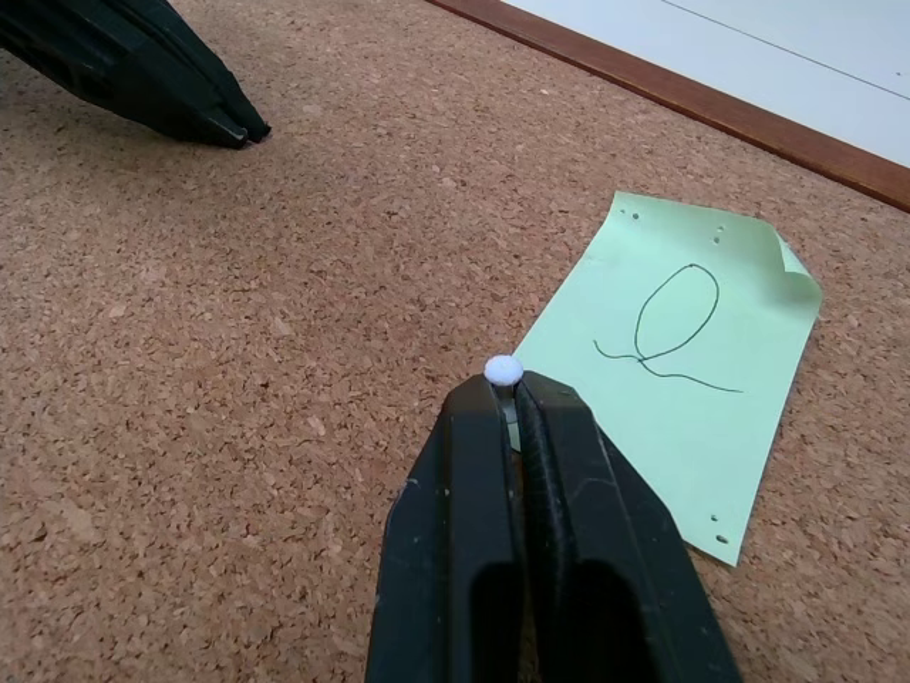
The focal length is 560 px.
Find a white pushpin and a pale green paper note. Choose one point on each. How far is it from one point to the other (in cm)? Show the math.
White pushpin: at (504, 370), depth ≈ 9.5 cm
Pale green paper note: at (697, 440), depth ≈ 10.4 cm
Gap in the image plane ≈ 3.9 cm
Depth gap = 10.4 − 9.5 = 0.9 cm
Distance = √(gap in the image plane² + depth gap²) = √(3.9² + 0.9²) = 4.0 cm
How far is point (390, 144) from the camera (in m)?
0.156
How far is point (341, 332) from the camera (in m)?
0.116
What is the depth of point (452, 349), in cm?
11.4
